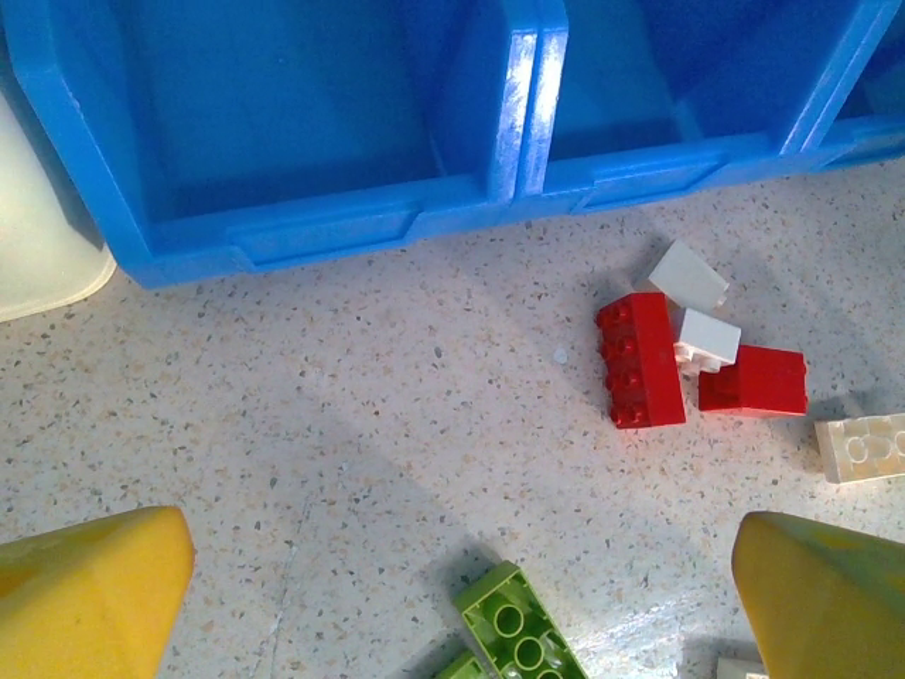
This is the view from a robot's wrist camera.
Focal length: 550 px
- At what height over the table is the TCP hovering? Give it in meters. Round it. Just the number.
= 0.16
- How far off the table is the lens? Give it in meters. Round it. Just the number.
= 0.26
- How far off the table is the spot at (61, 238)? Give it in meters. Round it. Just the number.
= 0.05
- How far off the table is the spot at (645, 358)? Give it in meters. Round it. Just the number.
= 0.03
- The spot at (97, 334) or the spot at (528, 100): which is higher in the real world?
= spot at (528, 100)
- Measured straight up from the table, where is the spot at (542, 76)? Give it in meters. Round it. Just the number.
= 0.10
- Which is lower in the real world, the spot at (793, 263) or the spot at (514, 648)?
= spot at (793, 263)
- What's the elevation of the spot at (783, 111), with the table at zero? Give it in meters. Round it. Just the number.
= 0.07
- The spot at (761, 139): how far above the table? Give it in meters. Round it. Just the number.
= 0.06
